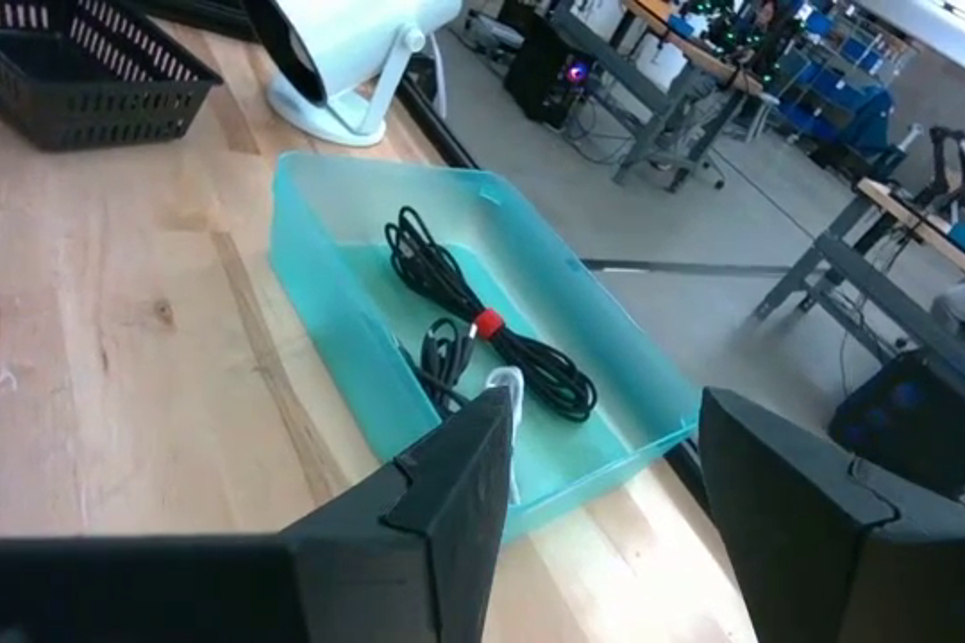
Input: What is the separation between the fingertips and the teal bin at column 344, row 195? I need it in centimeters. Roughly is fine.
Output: Something like 32 cm.
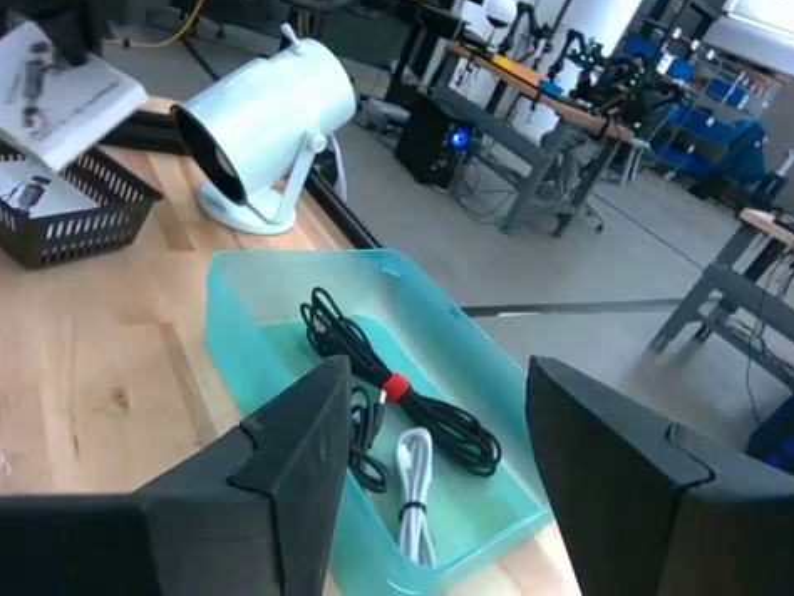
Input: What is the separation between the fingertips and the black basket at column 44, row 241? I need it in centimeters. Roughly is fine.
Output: Something like 37 cm.
